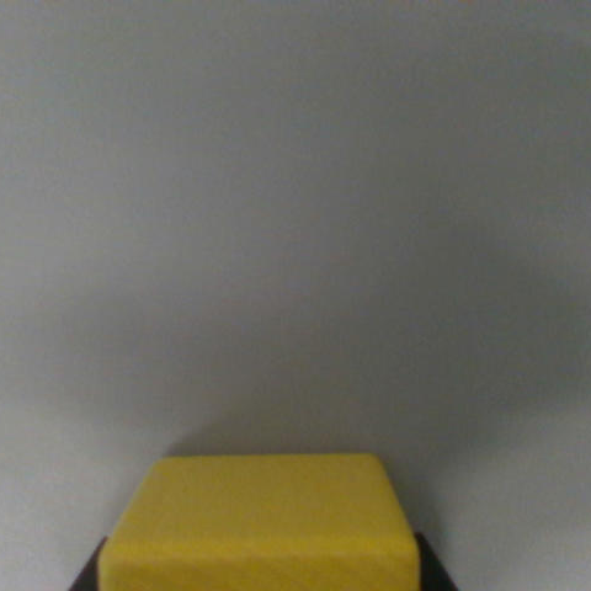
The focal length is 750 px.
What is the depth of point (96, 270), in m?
0.14
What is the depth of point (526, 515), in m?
0.14
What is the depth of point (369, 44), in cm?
13.6
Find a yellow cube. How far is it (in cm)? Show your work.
Location: (216, 522)
Edge pixels: (118, 522), (406, 522)
Size in the image = 406 − 118 = 288 px
True size ≈ 4.2 cm
Depth = focal length × true size ÷ size in the image = 750 × 4.2 ÷ 288 = 10.9 cm
